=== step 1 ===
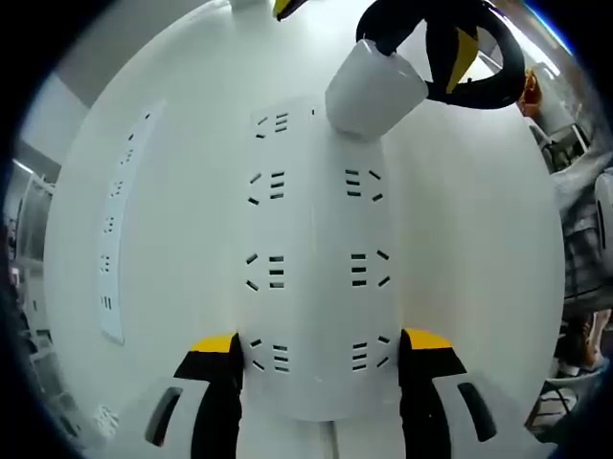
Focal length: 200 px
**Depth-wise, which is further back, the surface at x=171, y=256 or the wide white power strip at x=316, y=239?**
the surface at x=171, y=256

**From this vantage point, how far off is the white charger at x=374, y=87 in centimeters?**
around 6.4 cm

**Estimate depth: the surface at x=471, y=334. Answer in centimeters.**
around 11.8 cm

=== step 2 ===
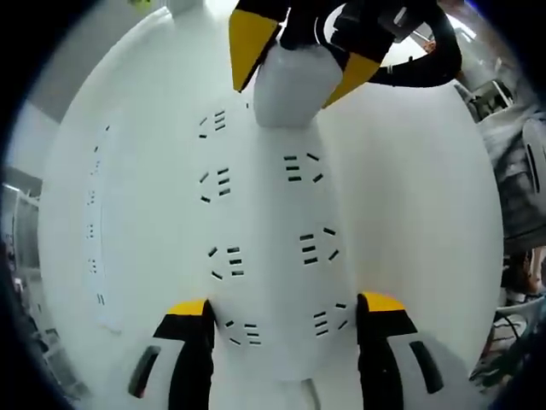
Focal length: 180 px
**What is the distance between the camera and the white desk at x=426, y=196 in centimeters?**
around 12.9 cm

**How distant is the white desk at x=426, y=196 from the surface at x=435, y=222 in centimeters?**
around 2.6 cm

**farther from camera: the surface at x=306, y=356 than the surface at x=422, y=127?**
no

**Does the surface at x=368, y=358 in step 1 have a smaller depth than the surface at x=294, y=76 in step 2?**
no

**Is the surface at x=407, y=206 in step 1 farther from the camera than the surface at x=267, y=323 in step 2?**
yes

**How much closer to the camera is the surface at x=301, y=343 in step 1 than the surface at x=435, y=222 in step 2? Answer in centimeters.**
3.9 cm

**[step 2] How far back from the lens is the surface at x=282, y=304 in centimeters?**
around 8.5 cm

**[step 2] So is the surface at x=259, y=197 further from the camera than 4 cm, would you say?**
yes

